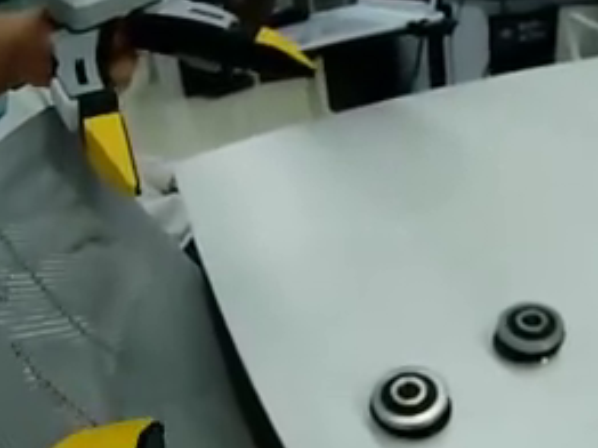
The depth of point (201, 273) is 42 cm.
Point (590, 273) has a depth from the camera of 31 cm.
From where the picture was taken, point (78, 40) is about 27 cm away.
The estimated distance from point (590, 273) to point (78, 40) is 39 cm.
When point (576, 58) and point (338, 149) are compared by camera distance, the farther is point (576, 58).
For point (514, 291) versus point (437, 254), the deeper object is point (437, 254).
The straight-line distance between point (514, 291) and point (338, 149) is 31 cm.
